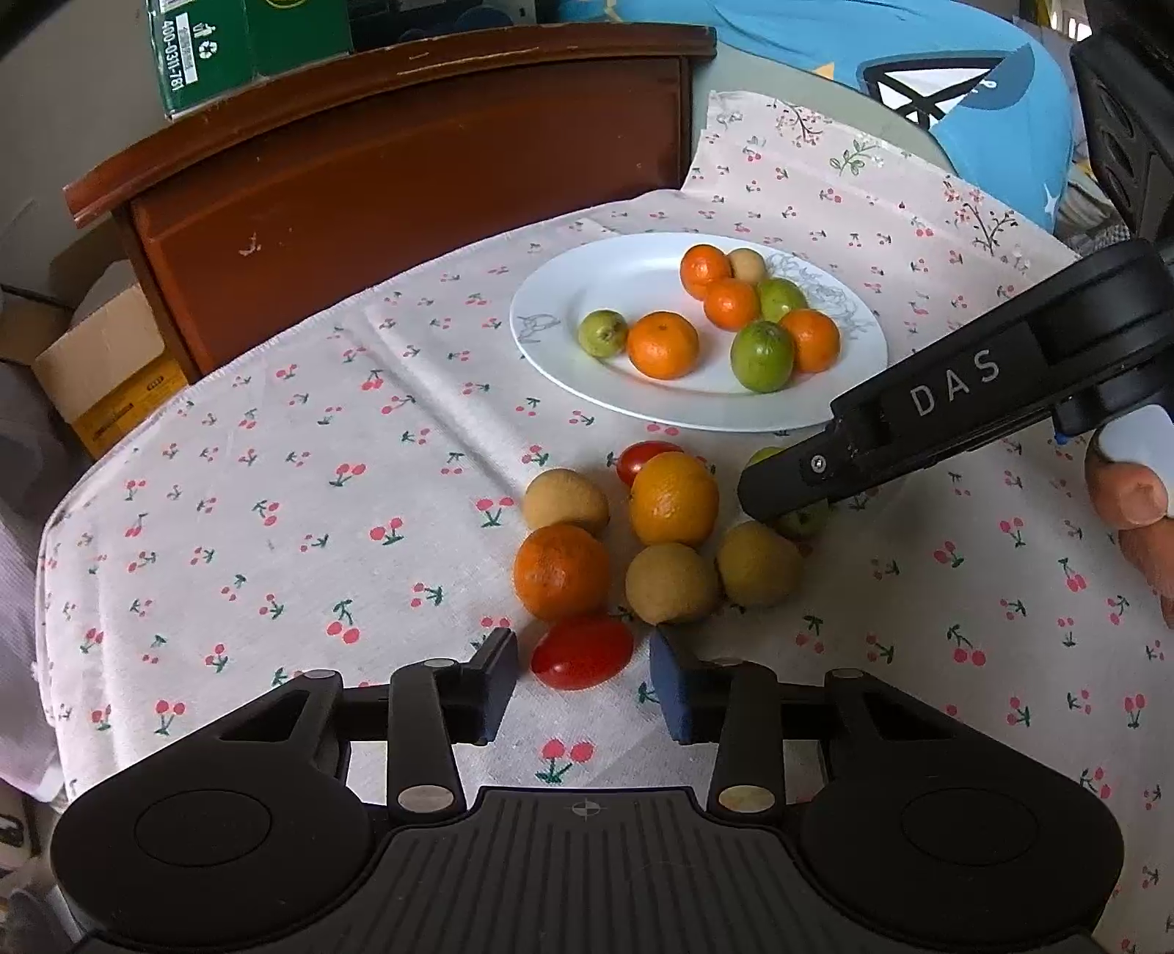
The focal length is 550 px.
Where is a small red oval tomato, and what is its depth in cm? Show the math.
Pixel: (581, 652)
Opposite edges: (529, 664), (635, 641)
Size in pixels = sqrt((635 - 529)^2 + (664 - 641)^2) = 108 px
Actual size ≈ 3.2 cm
Distance = focal length * actual size / size in pixels = 550 * 3.2 / 108 = 16.3 cm
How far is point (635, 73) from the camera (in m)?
0.332
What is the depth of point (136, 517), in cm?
21.4
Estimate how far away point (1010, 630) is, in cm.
15.5
